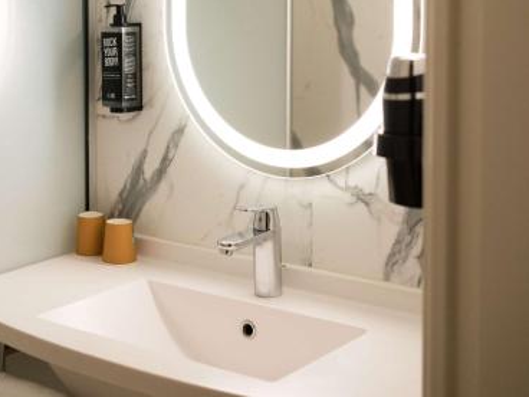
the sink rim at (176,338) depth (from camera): 5.8 feet
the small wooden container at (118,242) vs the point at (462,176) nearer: the point at (462,176)
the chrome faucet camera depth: 5.7 feet
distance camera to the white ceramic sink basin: 5.7 feet
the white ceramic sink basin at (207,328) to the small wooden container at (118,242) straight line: 0.9 feet
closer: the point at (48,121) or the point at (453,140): the point at (453,140)
